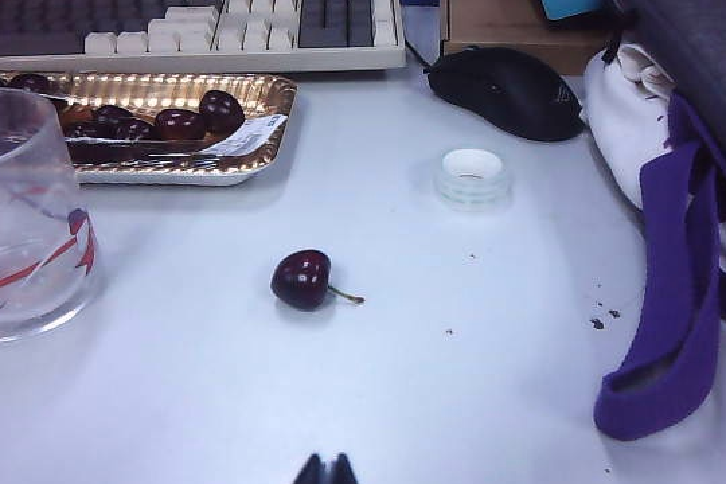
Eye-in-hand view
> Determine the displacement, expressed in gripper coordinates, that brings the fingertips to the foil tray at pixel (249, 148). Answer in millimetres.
Using the gripper's own axes, the move from the fingertips to the foil tray at pixel (249, 148) is 78 millimetres to the left, 74 millimetres down and 275 millimetres forward.
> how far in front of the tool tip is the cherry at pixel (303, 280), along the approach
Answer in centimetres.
Around 16.2 centimetres forward.
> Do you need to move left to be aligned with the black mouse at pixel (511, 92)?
no
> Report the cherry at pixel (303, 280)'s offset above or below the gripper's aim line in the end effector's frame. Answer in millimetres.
In the gripper's own frame, the vertical correction needed to align with the cherry at pixel (303, 280) is 88 millimetres down.
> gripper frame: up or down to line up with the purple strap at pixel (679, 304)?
You'd move down.
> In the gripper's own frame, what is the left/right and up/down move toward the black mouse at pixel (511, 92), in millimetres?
Shift 90 millimetres to the right and 63 millimetres down.
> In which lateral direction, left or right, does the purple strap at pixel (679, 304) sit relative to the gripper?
I'm going with right.
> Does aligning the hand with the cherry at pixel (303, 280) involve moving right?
no
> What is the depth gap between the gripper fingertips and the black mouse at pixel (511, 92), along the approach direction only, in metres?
Looks like 0.348 metres.
